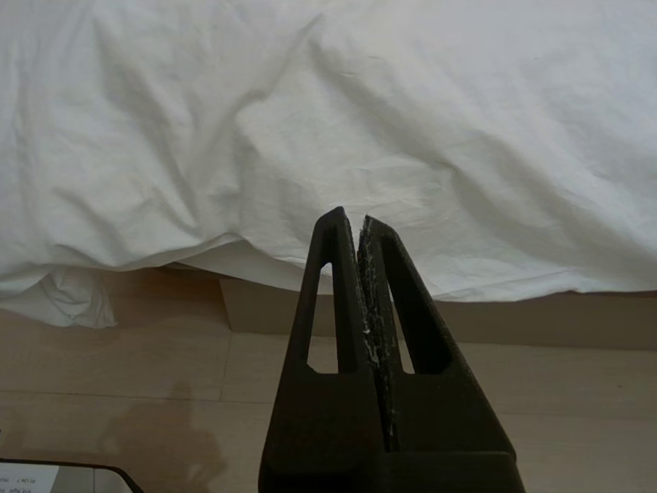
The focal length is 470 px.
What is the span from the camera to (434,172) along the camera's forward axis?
0.38m

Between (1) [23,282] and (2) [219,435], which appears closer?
(1) [23,282]

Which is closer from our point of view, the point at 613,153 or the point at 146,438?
the point at 613,153

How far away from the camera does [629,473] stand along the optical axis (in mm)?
723

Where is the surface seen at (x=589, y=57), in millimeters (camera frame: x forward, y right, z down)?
(374, 208, -150)

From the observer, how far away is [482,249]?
437 mm

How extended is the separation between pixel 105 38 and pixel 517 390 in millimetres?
774

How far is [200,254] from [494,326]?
54.1 centimetres

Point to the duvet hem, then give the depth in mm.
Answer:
[323,134], 379 mm

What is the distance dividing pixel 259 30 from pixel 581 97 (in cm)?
25.8

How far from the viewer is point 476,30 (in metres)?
0.37

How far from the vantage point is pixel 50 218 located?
1.289 feet

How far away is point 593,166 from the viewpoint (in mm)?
382

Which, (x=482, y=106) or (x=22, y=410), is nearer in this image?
(x=482, y=106)

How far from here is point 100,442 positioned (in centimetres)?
71.5

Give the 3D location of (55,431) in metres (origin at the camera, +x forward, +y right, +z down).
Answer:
(0.724, -0.427, 0.290)

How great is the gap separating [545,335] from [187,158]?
0.70 meters

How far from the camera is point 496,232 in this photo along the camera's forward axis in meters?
0.42
